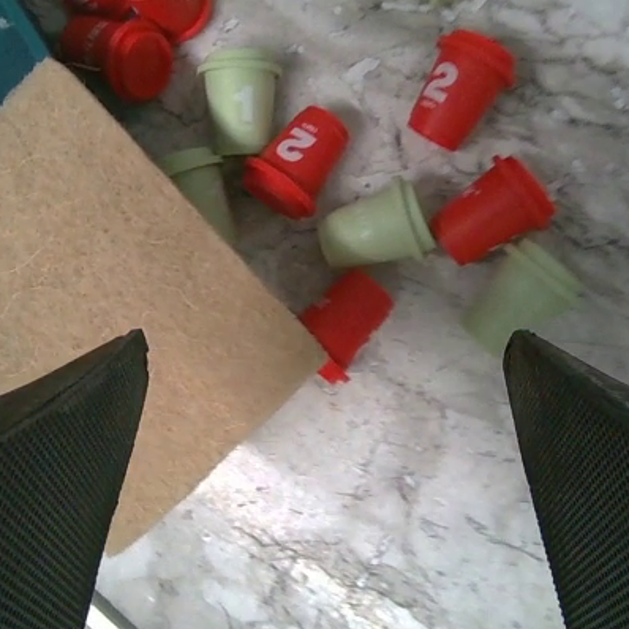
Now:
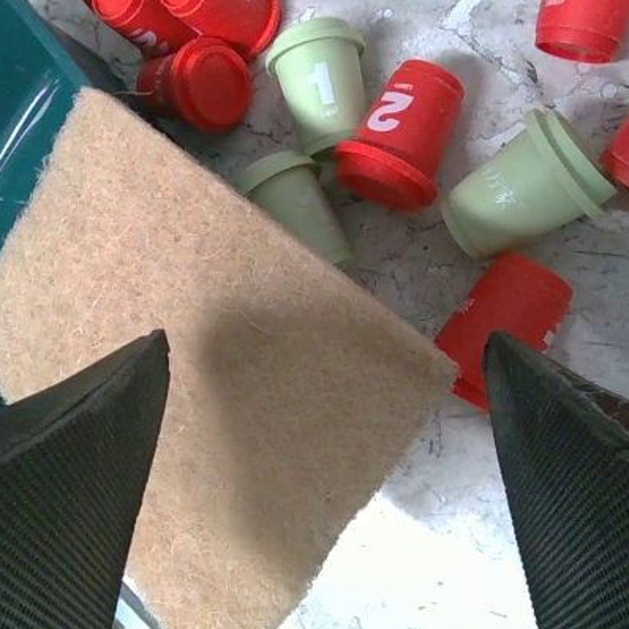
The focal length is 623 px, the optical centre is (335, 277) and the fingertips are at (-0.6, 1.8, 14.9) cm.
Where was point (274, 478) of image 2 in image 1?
[187, 411]
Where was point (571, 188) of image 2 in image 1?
[410, 241]
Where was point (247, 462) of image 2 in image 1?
[166, 398]
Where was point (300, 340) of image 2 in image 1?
[222, 320]
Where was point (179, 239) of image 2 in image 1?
[129, 220]
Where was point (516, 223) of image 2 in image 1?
[368, 252]
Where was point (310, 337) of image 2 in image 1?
[230, 319]
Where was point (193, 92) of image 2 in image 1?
[125, 67]
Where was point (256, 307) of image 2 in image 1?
[191, 289]
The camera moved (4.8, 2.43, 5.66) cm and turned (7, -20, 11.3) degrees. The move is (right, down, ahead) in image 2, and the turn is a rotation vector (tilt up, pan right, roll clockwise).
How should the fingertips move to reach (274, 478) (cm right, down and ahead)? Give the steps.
Same point in image 1: (187, 411)
Lens distortion: small
With the camera's turn undone = (187, 411) rotated by (-7, 20, -11.3) degrees = (443, 497)
Disparity in x = 443 - 274 = 169 px
Pixels from centre = 443 - 335 = 108 px
Depth = (focal length * move right - pixels from centre * move ahead) / disparity = (623 * 4.8 - 108 * 5.66) / 169 = (2990.4 - 611.28) / 169 = 2379.12 / 169 = 14.1 cm
Right of the camera = (x - centre x) * depth / focal length = (274 - 335) * 14.1 / 623 = -1.4 cm
Down from the camera = (y - centre y) * depth / focal length = (478 - 277) * 14.1 / 623 = 4.5 cm
From the fingertips = (right, down, depth) - fingertips = (-1.4, 4.5, 14.1) - (-0.6, 1.8, 14.9) = (-0.8, 2.7, -0.8) cm
Between the fingers? maybe
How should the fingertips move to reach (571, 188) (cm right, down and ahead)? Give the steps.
Same point in image 1: (410, 241)
Lens distortion: small
With the camera's turn undone = (410, 241) rotated by (-7, 20, -11.3) degrees = (647, 279)
Disparity in y = 279 - 188 = 91 px
Pixels from centre = 279 - 277 = 2 px
Depth = (focal length * move down - pixels from centre * move ahead) / disparity = (623 * 2.43 - 2 * 5.66) / 91 = (1513.89 - 11.32) / 91 = 1502.57 / 91 = 16.5 cm
Right of the camera = (x - centre x) * depth / focal length = (571 - 335) * 16.5 / 623 = 6.3 cm
Down from the camera = (y - centre y) * depth / focal length = (188 - 277) * 16.5 / 623 = -2.4 cm
From the fingertips = (right, down, depth) - fingertips = (6.3, -2.4, 16.5) - (-0.6, 1.8, 14.9) = (6.9, -4.2, 1.6) cm
Between the fingers? no
